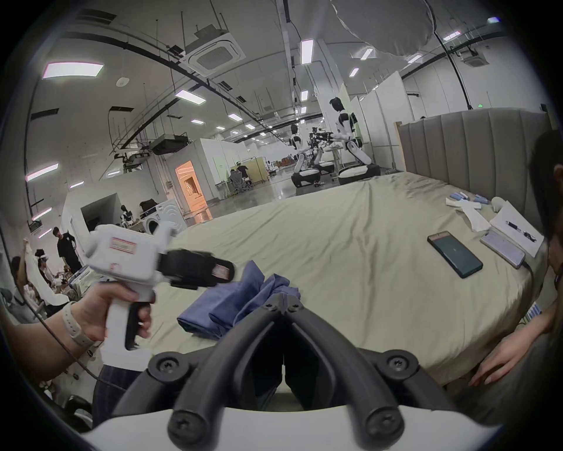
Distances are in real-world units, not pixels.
What is the Euclidean distance between the point at (379,293) and the point at (139,235)? Reply in plain English. -> Straight line: 40.7 centimetres.
what is distance of the point at (238,242) to the camera
Reply in plain English. -> I'd say 70.0 centimetres.
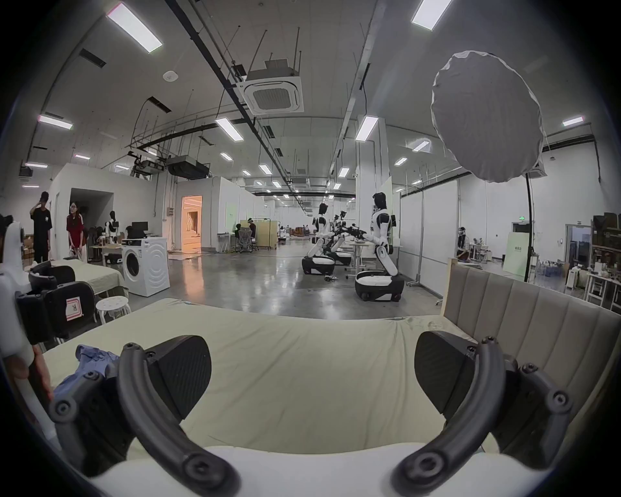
What is the Euclidean distance between the point at (351,369) and the point at (345,89)? Reply in plain English. -> Straight line: 620.6 centimetres.
what is distance of the point at (412,241) to the camera
Reply in plain English. -> I'd say 345.5 centimetres.
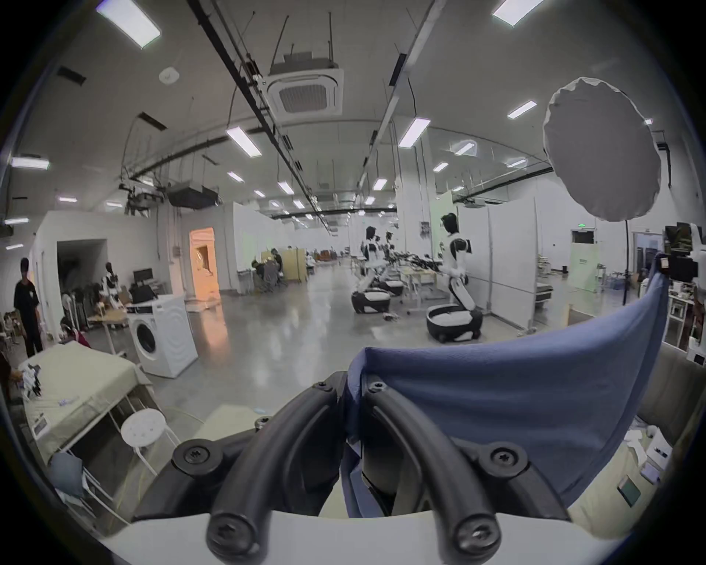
What is the Euclidean distance between the point at (182,273) and the point at (466,336)? Reply in plain English. -> Straight line: 838.7 centimetres.
what is distance of the point at (266,333) to the camera
Reply in plain English. -> I'd say 311.1 centimetres.
